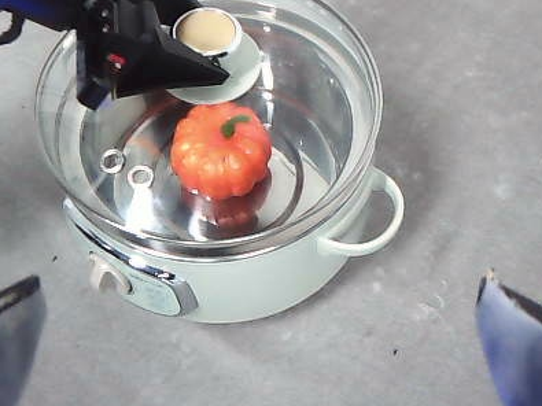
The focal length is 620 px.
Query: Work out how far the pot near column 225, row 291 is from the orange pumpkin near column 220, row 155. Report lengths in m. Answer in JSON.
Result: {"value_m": 0.105}
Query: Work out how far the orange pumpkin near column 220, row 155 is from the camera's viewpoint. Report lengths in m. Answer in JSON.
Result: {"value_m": 0.470}
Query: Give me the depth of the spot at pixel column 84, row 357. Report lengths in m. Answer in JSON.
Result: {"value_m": 0.502}
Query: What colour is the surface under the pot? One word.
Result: Grey
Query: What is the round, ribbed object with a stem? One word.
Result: Pumpkin
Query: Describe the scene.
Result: A pale green pot with a clear upper section sits on a grey surface, with an orange pumpkin inside it. A black gripper reaches in from the upper left, near a small cup of light brown contents on a saucer. Parts of two more gripper fingers show at the lower left and right edges.
